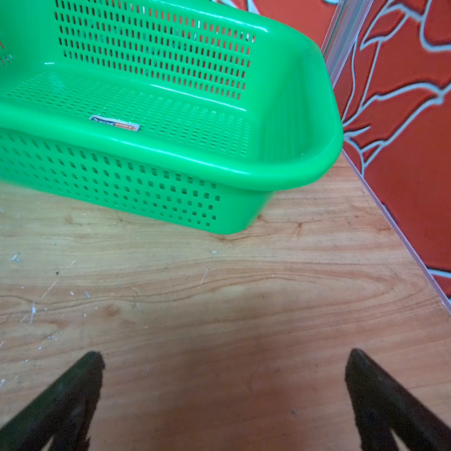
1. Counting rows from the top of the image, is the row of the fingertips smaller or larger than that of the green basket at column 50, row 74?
Larger.
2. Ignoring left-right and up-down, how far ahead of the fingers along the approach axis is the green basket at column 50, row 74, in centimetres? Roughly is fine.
31 centimetres.
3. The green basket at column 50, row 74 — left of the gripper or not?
Yep.
